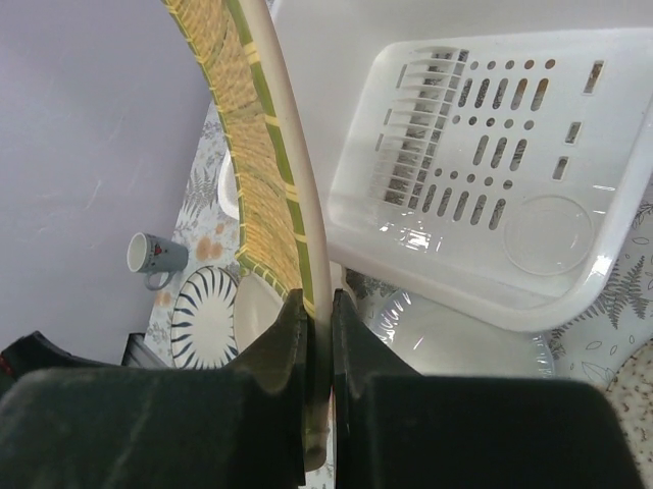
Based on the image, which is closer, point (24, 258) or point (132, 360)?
point (24, 258)

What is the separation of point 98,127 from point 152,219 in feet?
0.629

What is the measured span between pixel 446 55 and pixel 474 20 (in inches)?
1.72

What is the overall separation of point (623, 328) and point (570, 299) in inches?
6.43

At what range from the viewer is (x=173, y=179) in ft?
2.641

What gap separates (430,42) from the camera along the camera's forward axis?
1.456 ft

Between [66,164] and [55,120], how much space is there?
0.071 meters

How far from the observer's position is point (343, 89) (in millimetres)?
474

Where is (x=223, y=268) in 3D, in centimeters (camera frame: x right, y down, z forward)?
(-17.0, 3.2, 66.3)

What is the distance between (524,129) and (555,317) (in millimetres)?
226

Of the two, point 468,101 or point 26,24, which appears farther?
point 26,24

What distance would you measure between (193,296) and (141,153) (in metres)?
0.293

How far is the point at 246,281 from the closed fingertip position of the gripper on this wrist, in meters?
0.432

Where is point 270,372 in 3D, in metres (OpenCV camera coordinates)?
(-0.011, 0.023, 0.076)

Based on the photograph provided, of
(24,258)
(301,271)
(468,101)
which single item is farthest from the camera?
(24,258)

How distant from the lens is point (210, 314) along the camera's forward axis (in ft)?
2.172

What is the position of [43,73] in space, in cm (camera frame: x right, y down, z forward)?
(-44.0, -27.2, 61.4)

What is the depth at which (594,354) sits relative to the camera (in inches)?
12.77

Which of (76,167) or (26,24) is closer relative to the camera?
(26,24)

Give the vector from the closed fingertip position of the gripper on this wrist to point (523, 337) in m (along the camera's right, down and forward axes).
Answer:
(0.164, 0.054, 0.180)

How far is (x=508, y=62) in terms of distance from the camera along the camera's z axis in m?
0.383

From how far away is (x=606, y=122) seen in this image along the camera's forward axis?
0.322 metres

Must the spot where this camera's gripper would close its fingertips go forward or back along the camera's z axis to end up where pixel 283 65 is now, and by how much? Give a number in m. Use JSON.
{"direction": "back", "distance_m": 0.055}

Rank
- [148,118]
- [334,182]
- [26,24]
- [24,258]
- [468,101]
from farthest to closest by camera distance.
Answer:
[148,118] → [24,258] → [26,24] → [334,182] → [468,101]

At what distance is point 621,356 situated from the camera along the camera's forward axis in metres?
0.313

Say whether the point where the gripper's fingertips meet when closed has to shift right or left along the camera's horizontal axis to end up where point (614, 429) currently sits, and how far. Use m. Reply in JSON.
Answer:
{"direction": "right", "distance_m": 0.024}

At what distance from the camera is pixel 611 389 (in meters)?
0.303
